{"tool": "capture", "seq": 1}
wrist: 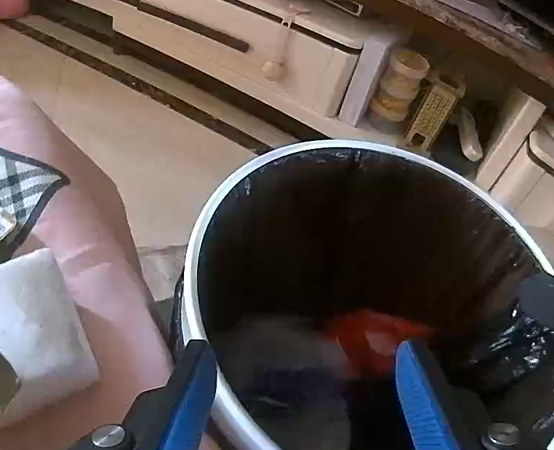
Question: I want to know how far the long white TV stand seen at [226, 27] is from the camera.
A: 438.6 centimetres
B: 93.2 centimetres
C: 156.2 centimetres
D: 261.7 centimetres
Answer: B

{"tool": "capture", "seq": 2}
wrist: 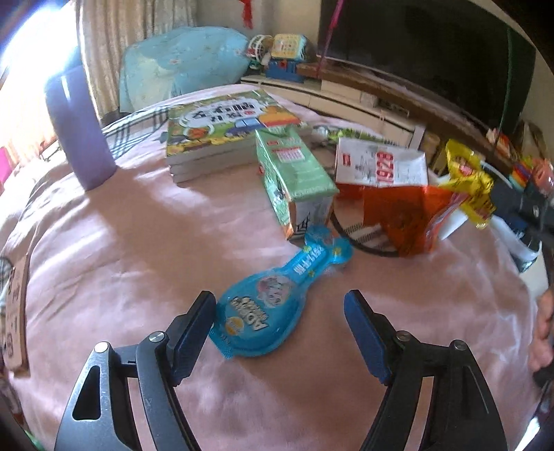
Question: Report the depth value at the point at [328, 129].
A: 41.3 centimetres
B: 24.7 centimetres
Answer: B

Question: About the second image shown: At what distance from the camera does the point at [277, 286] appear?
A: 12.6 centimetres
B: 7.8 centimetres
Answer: A

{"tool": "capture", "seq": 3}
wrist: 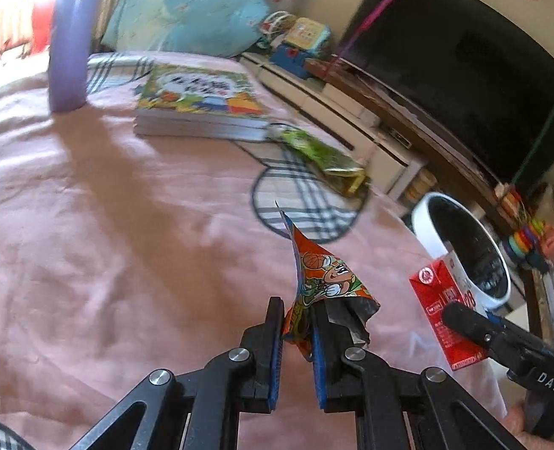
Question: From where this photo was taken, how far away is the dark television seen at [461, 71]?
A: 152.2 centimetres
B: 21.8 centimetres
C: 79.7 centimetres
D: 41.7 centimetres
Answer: C

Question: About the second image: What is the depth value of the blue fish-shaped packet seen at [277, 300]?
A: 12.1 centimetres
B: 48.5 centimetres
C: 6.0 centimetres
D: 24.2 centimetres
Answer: A

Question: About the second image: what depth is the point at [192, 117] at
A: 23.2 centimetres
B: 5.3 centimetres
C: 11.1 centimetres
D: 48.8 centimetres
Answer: A

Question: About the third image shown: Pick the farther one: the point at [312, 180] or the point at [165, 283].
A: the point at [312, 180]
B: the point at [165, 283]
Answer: A

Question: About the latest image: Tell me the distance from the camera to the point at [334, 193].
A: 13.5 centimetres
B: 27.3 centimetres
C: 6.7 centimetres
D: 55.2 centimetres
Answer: B

